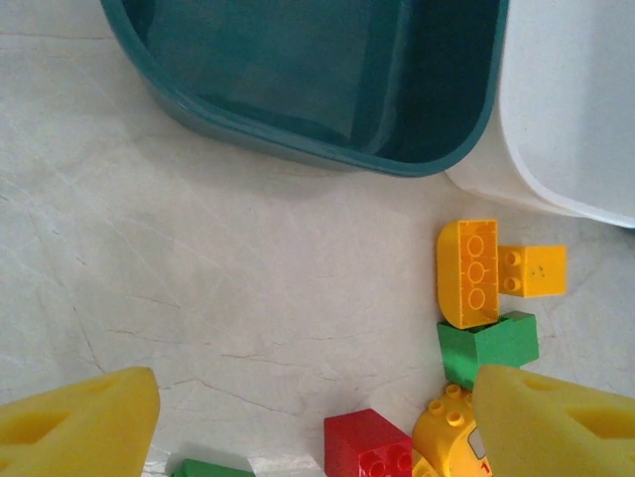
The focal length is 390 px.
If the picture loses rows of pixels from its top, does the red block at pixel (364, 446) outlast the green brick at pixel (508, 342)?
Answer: yes
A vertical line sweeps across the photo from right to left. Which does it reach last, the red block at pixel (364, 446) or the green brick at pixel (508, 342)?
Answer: the red block
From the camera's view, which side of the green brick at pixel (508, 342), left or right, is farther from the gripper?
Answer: right
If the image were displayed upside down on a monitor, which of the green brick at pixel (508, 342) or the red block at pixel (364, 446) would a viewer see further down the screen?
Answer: the green brick
